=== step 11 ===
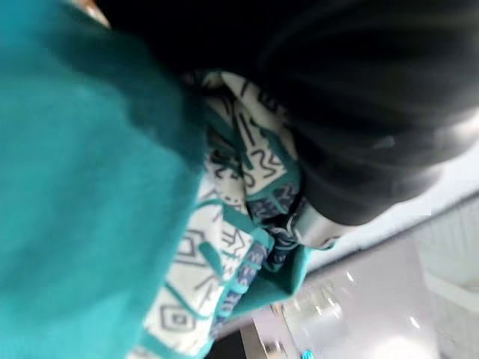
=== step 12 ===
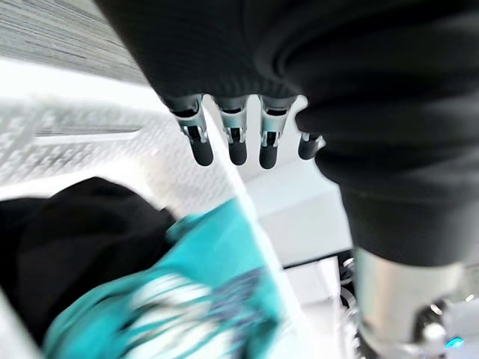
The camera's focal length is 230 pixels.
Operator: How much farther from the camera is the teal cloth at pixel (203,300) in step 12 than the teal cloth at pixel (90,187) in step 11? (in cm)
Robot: 11.3
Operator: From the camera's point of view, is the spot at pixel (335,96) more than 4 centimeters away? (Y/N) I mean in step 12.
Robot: Y
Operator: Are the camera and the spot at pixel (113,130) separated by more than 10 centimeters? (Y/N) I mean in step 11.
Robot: N
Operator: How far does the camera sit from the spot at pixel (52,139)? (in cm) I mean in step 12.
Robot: 22.1
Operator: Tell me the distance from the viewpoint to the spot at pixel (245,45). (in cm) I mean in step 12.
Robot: 6.3
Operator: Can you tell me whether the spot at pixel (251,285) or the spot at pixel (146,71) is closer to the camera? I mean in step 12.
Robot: spot at pixel (146,71)
